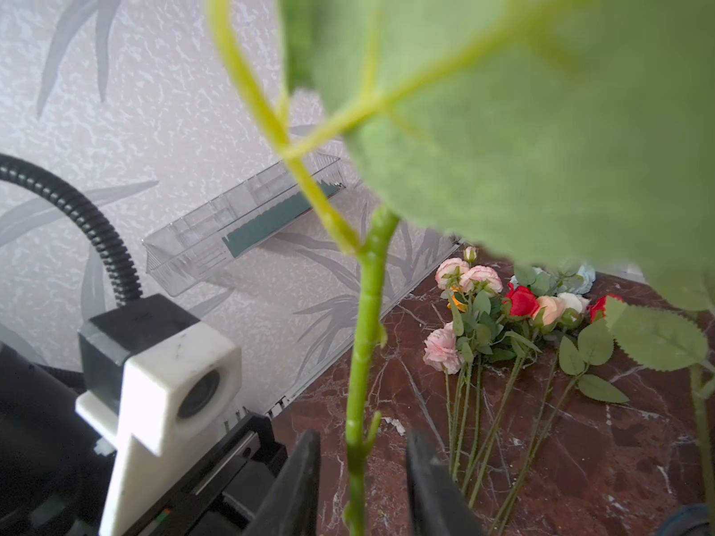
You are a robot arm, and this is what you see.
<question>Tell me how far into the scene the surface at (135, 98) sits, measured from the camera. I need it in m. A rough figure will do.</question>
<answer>Approximately 0.47 meters</answer>
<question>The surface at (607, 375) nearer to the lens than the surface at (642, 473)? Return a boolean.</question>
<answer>False</answer>
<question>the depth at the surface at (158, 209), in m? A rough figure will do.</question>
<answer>Approximately 0.53 meters</answer>
